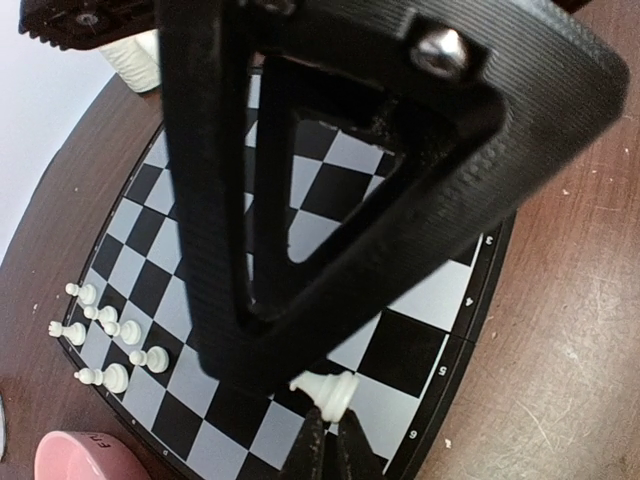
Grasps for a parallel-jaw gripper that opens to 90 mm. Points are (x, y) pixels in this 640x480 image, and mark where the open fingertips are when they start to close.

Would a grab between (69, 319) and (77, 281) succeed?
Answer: No

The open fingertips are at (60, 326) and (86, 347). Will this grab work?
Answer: Yes

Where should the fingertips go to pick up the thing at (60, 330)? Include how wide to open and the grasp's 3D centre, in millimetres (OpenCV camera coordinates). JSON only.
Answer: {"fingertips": [[72, 354], [77, 310]], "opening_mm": 35, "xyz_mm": [-194, 63, 201]}

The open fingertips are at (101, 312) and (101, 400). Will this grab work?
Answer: No

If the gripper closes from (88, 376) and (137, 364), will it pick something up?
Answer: Yes

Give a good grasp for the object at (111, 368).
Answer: [[109, 332], [118, 425]]

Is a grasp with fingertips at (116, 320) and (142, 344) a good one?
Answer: Yes

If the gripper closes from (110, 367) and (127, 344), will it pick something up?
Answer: No

